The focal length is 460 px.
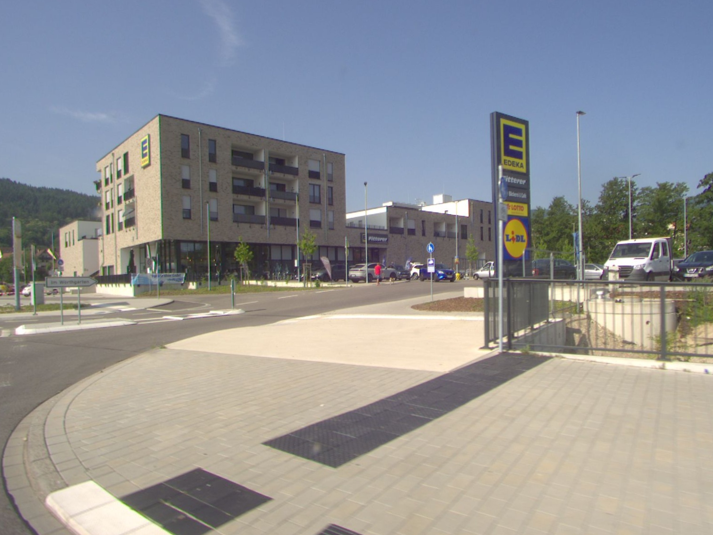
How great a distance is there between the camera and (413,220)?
7299cm

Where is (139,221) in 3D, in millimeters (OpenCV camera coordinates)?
(-24428, -4969, 54307)

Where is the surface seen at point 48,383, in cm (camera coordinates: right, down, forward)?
(-486, 177, 762)

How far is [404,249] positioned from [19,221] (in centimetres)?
5012

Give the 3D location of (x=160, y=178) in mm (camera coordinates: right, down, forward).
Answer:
(-20005, -8781, 49281)

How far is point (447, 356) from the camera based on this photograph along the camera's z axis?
8228mm

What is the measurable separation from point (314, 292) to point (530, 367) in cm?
2747

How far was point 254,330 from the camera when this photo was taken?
14175 millimetres

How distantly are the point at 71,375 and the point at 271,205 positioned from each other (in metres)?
52.3

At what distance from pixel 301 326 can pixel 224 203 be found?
4111cm

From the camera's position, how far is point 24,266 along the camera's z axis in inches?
1240

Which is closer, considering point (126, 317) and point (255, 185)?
point (126, 317)

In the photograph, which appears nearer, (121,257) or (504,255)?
(504,255)

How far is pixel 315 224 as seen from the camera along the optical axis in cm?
6093

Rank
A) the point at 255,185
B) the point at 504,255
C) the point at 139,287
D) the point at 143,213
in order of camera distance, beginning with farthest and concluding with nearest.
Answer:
the point at 255,185
the point at 143,213
the point at 139,287
the point at 504,255

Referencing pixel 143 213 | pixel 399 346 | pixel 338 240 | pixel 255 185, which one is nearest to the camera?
pixel 399 346

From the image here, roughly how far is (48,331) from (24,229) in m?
18.1

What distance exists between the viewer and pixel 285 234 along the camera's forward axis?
57.8 meters

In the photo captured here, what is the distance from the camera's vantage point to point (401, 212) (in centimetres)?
7131

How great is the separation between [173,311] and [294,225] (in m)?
32.5

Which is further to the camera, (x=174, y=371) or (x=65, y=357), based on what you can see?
(x=65, y=357)

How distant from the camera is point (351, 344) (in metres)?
10.2

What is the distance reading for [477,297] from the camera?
21.5 m
